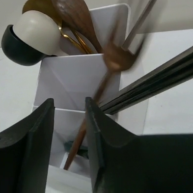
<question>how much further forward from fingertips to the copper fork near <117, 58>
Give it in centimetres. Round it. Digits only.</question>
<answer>3</answer>
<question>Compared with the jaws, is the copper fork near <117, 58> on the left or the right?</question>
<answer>right</answer>
